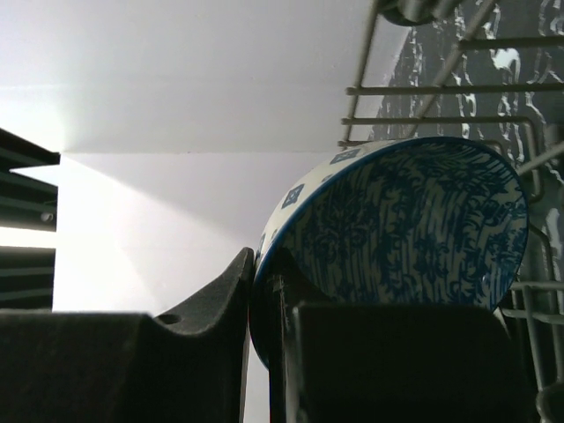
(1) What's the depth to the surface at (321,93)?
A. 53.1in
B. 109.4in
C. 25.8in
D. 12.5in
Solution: C
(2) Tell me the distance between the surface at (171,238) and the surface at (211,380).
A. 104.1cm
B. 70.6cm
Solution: A
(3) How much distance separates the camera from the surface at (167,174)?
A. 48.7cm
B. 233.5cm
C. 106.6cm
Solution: C
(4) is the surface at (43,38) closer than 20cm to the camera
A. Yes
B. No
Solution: B
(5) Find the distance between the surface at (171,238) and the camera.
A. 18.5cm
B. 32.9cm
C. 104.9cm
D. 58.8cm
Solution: C
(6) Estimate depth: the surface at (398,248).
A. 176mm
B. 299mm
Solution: A
